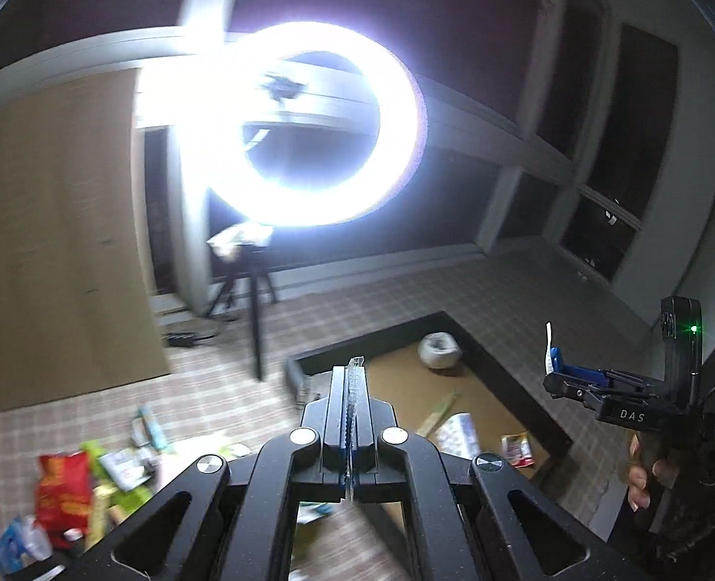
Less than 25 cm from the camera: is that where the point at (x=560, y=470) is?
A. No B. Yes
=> A
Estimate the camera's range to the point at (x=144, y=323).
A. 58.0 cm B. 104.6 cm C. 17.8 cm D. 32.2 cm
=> D
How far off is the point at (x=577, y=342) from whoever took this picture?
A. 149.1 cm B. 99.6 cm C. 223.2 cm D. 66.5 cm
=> D
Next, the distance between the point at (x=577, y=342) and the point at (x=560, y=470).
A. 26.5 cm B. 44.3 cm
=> B
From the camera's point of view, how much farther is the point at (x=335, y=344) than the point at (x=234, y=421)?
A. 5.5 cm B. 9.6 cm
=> B
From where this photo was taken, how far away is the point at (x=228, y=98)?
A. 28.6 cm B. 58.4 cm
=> A
